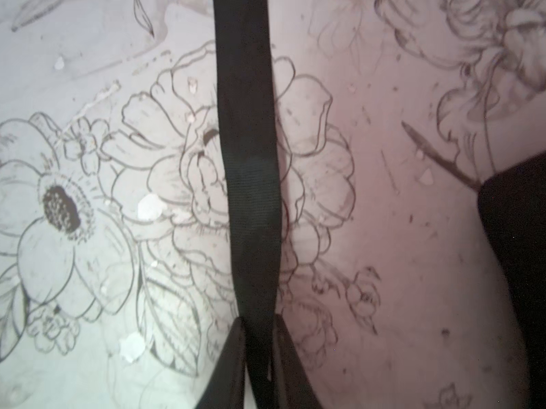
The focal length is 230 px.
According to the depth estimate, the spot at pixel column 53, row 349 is 10 cm from the camera.
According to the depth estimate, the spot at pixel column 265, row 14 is 10 cm from the camera.
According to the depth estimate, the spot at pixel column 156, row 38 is 10 cm from the camera.
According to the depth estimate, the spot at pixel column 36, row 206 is 10 cm from the camera.
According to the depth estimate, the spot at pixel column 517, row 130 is 10 cm from the camera.
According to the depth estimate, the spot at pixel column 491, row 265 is 10 cm from the camera.
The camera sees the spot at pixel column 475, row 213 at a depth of 10 cm.
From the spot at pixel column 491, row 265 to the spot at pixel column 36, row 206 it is 20 cm.
